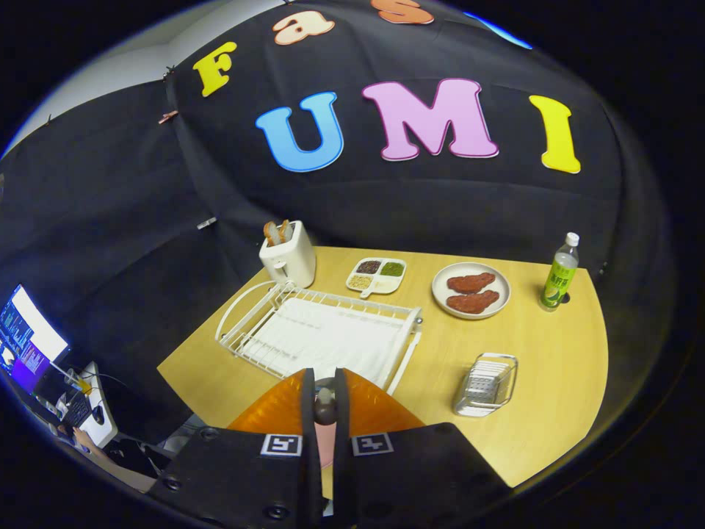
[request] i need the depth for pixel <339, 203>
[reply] 83.9 cm
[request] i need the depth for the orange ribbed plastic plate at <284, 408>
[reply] 8.5 cm
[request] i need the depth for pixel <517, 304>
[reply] 46.9 cm
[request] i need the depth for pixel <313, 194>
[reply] 85.0 cm
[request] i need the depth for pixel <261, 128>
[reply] 70.9 cm
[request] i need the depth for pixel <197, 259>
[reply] 98.5 cm
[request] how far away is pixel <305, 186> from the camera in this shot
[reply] 83.8 cm
